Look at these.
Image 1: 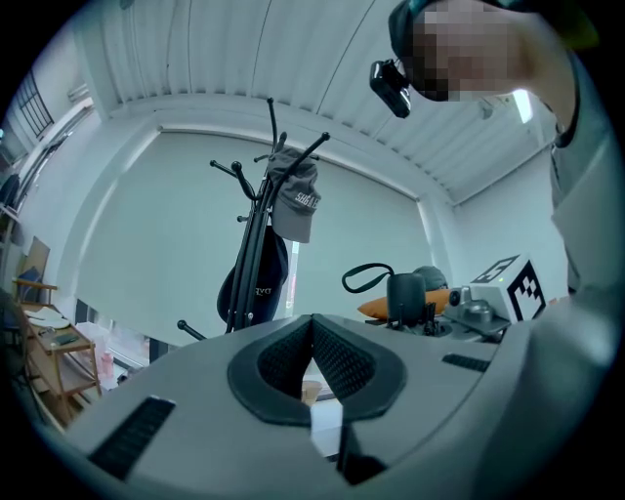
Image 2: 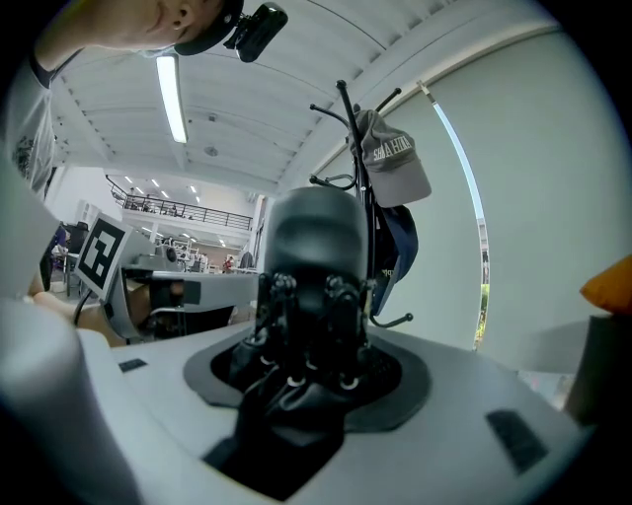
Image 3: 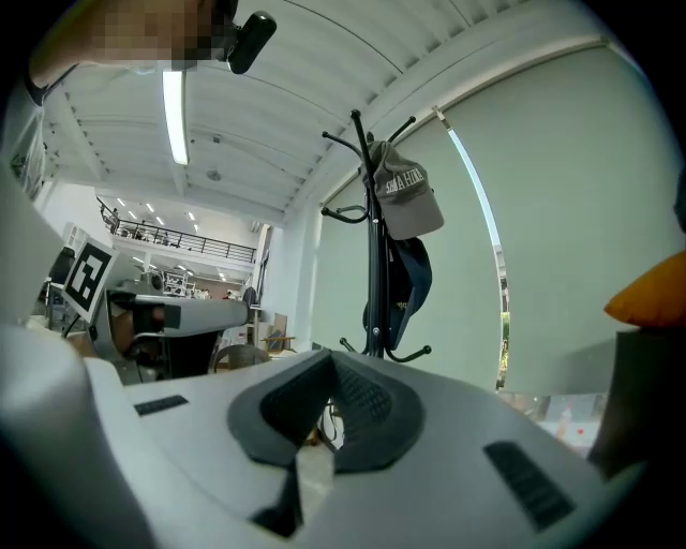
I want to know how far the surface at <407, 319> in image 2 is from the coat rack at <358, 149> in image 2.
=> 1.4 ft.
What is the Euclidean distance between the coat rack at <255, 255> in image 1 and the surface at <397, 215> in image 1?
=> 5.8 ft.
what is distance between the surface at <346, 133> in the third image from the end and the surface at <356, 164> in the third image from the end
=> 1.2 ft.
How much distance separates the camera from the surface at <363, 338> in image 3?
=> 3.9 ft.
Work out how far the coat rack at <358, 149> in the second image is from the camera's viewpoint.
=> 1.0 ft.
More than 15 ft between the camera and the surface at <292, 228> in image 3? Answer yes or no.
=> No.
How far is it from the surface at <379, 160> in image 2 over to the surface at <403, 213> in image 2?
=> 0.4 ft.
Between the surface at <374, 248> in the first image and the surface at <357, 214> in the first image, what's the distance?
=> 1.2 ft.
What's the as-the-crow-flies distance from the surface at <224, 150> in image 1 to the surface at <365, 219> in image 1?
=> 4.9 ft.
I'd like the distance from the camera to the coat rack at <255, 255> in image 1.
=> 1.0 ft.
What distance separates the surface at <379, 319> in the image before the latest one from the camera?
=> 3.0 ft.
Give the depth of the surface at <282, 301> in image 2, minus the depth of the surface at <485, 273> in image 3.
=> -1.8 ft.
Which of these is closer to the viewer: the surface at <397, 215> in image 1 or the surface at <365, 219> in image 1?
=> The surface at <365, 219> in image 1.
